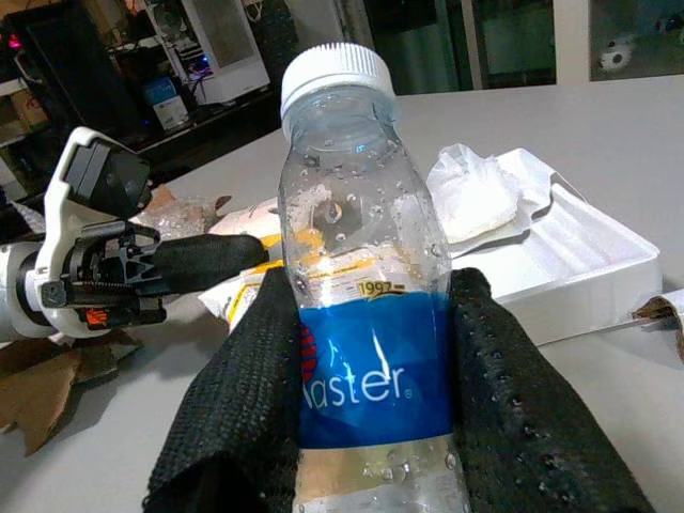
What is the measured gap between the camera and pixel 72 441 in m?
0.22

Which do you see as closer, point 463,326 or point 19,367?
point 463,326

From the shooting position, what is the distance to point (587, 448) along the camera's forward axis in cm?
5.5

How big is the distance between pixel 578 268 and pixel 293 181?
176 millimetres

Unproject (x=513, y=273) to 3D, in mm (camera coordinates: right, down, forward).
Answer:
(90, 12, 222)

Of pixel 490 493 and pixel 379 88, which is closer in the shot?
pixel 490 493

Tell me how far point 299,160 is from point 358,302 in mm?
35

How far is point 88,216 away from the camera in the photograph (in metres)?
0.24

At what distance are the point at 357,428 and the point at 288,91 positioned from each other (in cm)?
7.0

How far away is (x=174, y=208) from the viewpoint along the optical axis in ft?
1.33

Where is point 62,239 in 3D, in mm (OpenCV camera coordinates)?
(-150, -5, 231)

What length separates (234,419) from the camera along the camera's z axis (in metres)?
0.06

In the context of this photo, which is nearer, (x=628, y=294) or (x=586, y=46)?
(x=628, y=294)

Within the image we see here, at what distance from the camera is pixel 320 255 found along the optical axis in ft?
0.27

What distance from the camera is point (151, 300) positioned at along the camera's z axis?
237 mm

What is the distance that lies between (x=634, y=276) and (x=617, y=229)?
0.081 ft

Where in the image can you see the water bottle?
[359,289]

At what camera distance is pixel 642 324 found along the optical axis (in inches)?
6.94

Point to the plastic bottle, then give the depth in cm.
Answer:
(364,310), 7.4 cm
